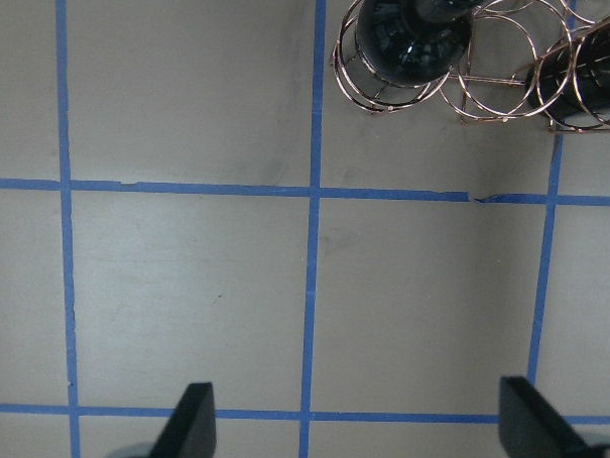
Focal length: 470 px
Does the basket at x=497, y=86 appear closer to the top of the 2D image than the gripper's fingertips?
yes
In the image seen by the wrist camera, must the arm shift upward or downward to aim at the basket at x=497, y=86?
up
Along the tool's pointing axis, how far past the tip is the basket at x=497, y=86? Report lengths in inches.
12.0
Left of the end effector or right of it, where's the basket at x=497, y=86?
right
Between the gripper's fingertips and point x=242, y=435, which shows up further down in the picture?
point x=242, y=435
